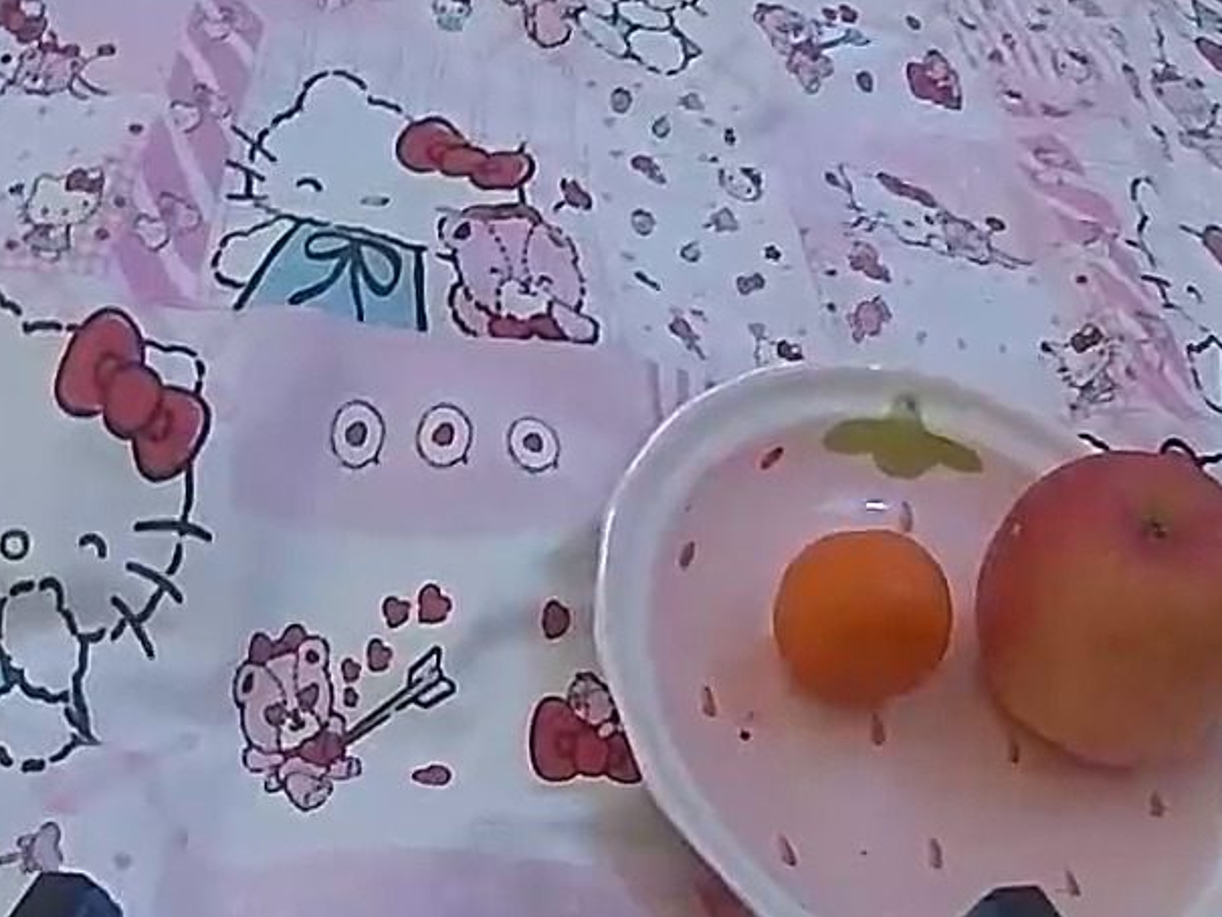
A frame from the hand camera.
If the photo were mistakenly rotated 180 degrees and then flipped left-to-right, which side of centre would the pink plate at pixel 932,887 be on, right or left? right
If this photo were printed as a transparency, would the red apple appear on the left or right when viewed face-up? right
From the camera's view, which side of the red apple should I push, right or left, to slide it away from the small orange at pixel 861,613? left
